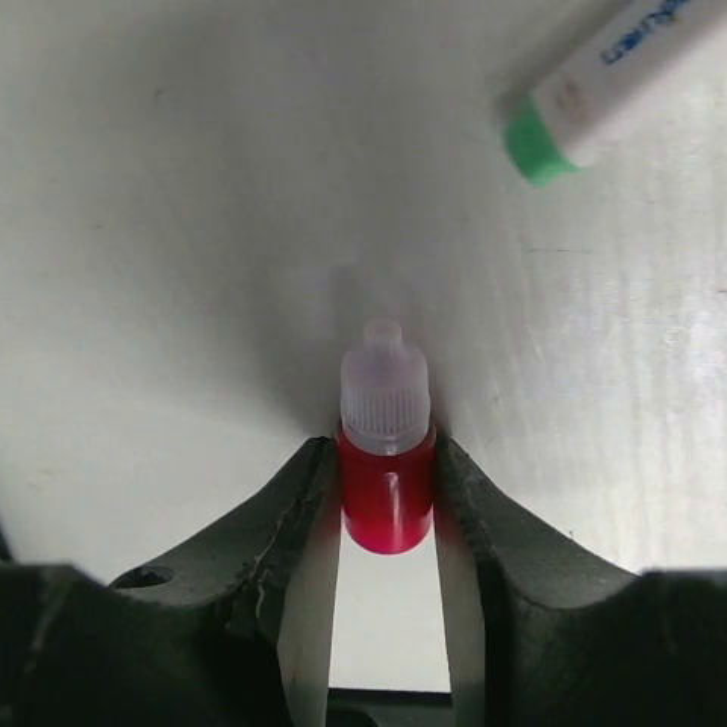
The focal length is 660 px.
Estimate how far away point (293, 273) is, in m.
0.12
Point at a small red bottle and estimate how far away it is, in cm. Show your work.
Location: (385, 405)
Edge pixels: (336, 437), (435, 437)
Span in the image = 435 - 336 = 99 px
Actual span ≈ 2.0 cm
Depth = focal length * actual span / span in the image = 660 * 2.0 / 99 = 13.3 cm
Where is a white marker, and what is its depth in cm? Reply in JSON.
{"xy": [658, 49], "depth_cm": 7.6}
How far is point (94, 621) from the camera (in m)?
0.03
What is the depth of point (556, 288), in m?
0.11
